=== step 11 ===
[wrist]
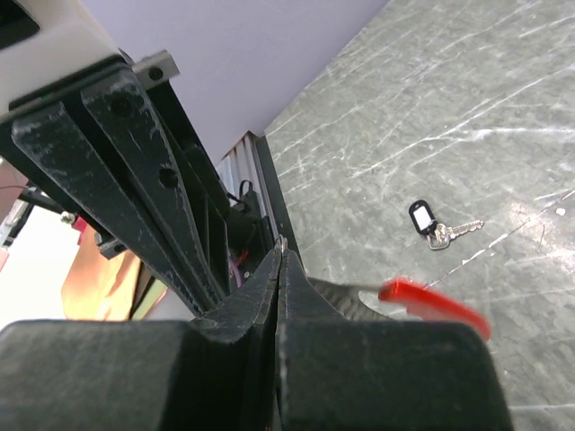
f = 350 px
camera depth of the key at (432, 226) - 35.5 centimetres
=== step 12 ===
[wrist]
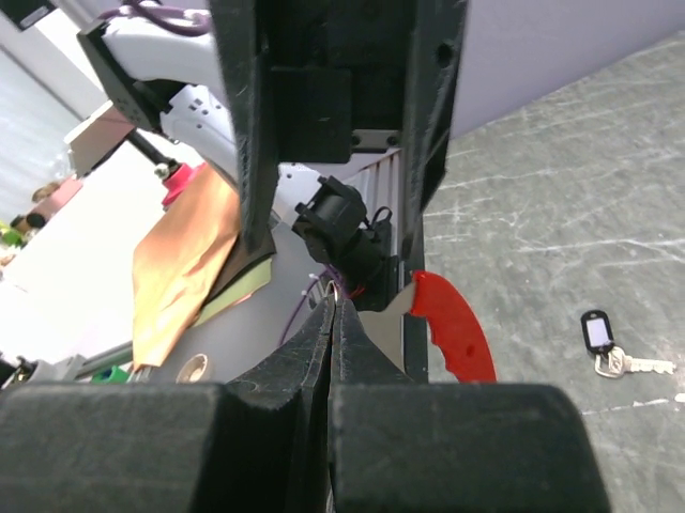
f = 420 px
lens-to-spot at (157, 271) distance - 89.5 centimetres
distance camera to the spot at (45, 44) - 255.7 centimetres
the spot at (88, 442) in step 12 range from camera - 3.1 centimetres
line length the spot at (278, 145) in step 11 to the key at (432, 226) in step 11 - 39.5 centimetres
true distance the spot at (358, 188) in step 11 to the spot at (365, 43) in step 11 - 31.3 centimetres
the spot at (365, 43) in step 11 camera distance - 62.3 centimetres
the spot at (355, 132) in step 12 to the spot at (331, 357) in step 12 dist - 15.2 centimetres
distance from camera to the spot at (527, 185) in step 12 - 54.2 centimetres
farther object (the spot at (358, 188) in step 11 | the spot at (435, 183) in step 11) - The spot at (358, 188) in step 11
